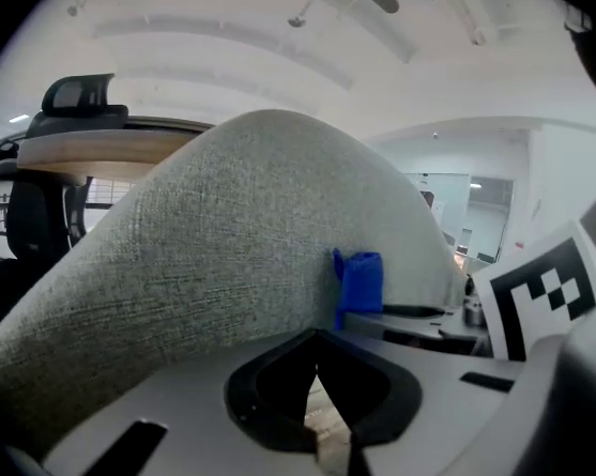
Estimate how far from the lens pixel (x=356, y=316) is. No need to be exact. 12 centimetres
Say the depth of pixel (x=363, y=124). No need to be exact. 235 centimetres
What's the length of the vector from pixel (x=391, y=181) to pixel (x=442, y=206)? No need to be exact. 379 centimetres
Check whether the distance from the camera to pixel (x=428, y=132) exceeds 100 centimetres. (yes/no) yes
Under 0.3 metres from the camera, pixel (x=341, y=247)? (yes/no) yes
